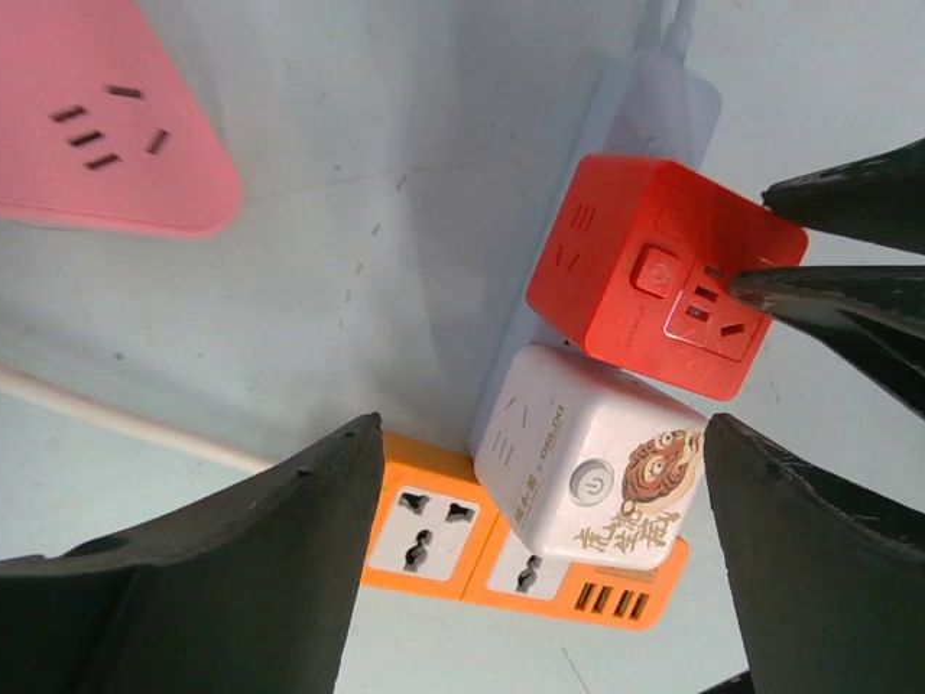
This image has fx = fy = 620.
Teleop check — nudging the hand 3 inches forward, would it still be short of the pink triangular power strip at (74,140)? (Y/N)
N.
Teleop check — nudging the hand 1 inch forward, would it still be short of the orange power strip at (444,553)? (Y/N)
N.
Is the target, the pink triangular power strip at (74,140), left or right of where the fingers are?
Left.
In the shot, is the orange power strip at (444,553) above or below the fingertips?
Below.
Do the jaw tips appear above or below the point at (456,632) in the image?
Above.
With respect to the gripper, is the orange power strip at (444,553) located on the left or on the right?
Left.
